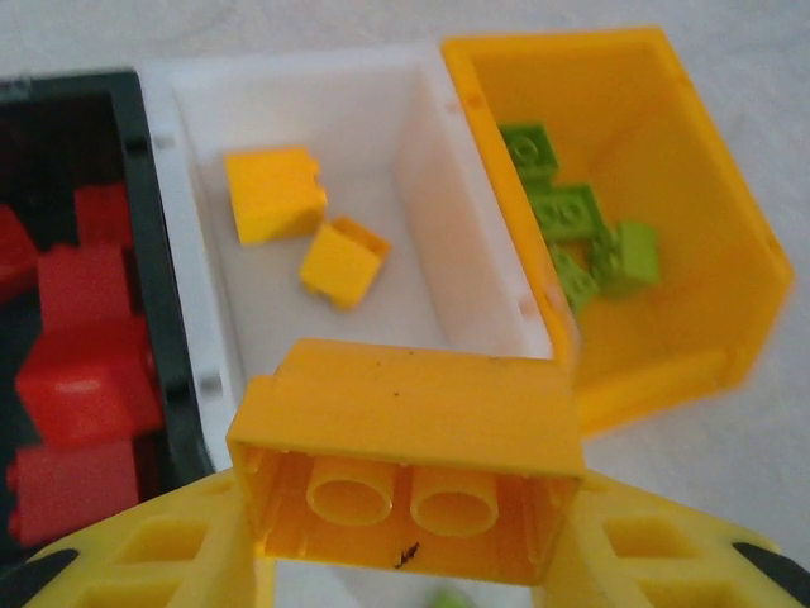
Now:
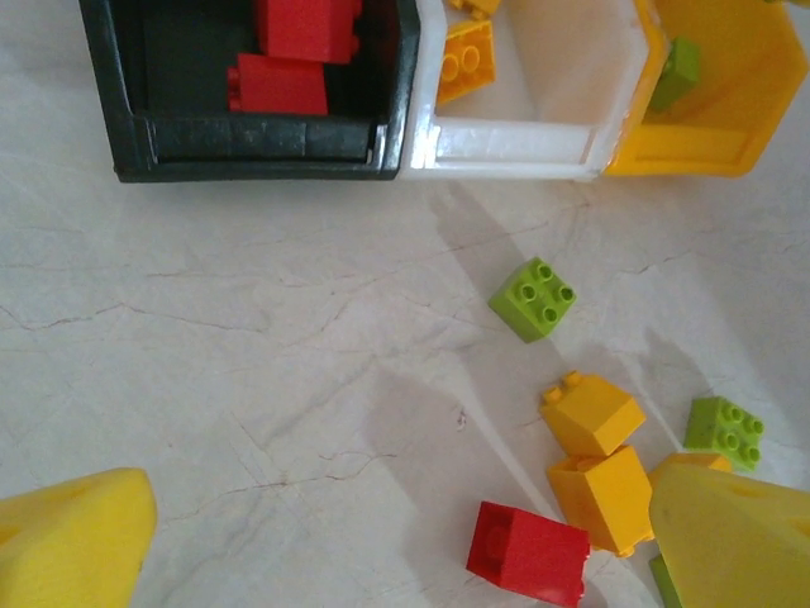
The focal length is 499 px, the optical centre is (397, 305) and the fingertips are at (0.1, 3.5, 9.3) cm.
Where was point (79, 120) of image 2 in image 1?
out of view
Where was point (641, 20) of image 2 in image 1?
[537, 303]
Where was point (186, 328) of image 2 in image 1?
out of view
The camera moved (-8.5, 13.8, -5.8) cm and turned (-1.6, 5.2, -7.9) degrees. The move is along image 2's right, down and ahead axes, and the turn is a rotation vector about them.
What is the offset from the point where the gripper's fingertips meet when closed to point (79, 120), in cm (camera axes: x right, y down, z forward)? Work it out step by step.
Same point in image 1: out of view, so can't triangulate
Depth ≈ 22.4 cm
Right of the camera ≈ -14.5 cm
Down from the camera ≈ -8.4 cm
Offset = (right, down, depth) − fingertips = (-14.5, -8.4, 22.4) − (0.1, 3.5, 9.3) = (-14.6, -11.9, 13.1) cm
Between the fingers? no
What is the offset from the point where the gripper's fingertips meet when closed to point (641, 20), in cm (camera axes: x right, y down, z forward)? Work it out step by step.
Same point in image 1: (537, 303)
Lens distortion: small
Without the rotation = (537, 303) rotated by (1.6, -5.2, 7.9) degrees = (489, 305)
Parallax in y = 305 − 20 = 285 px
Pixels from centre = 305 − 305 = 0 px
Depth = (focal length × move down − pixels from centre × move ahead) / parallax = (499 × 13.8 − 0 × (-5.8)) / 285 = (6886.2 − 0) / 285 = 6886.2 / 285 = 24.2 cm
Right of the camera ≈ 12.0 cm
Down from the camera ≈ -14.0 cm
Offset = (right, down, depth) − fingertips = (12.0, -14.0, 24.2) − (0.1, 3.5, 9.3) = (11.9, -17.5, 14.9) cm
Between the fingers? no
